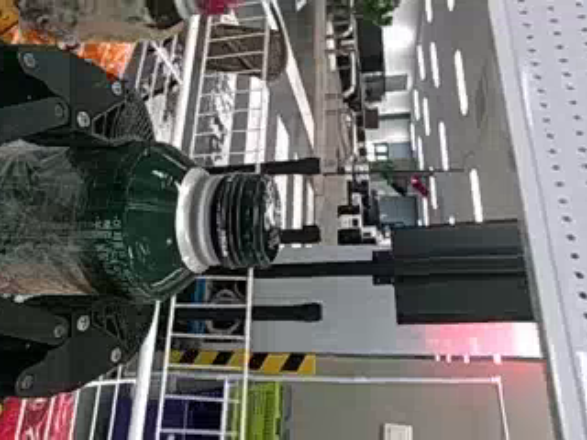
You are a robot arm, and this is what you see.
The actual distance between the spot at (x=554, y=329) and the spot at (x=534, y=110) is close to 20 centimeters.
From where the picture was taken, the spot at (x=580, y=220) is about 33 centimeters away.
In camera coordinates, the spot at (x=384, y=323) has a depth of 193 centimeters.
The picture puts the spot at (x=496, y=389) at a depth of 168 centimeters.
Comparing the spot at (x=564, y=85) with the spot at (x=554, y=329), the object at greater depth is the spot at (x=564, y=85).
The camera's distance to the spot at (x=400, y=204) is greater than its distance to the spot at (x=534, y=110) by 907 centimeters.
